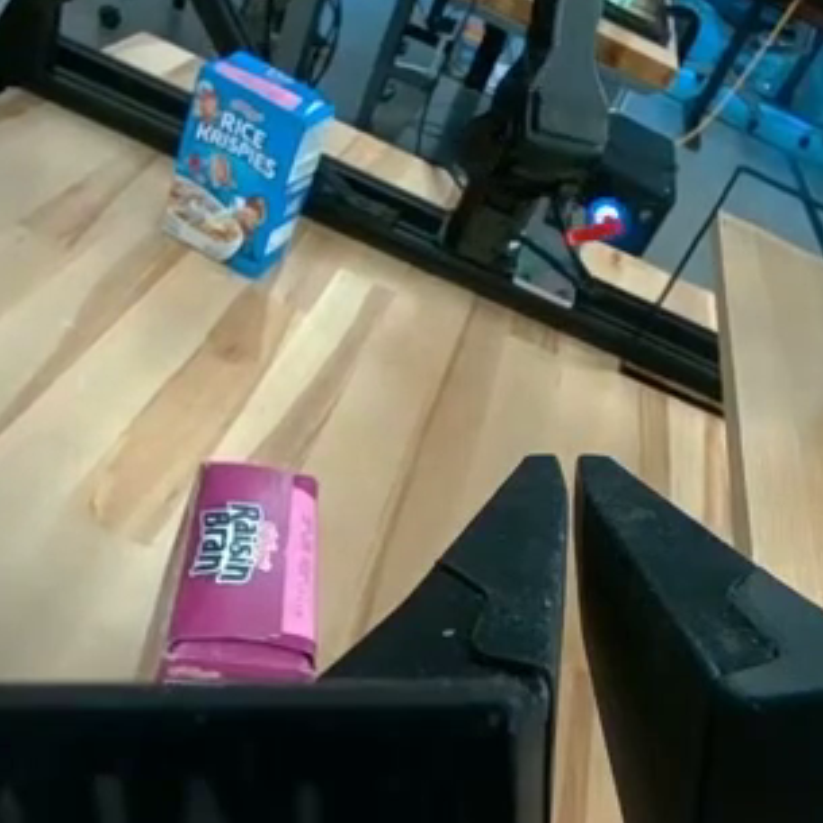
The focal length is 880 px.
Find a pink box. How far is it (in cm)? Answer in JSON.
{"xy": [252, 573], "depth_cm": 25.2}
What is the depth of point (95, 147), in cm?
62.9
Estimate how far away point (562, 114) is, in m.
0.598
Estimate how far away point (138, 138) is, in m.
0.657
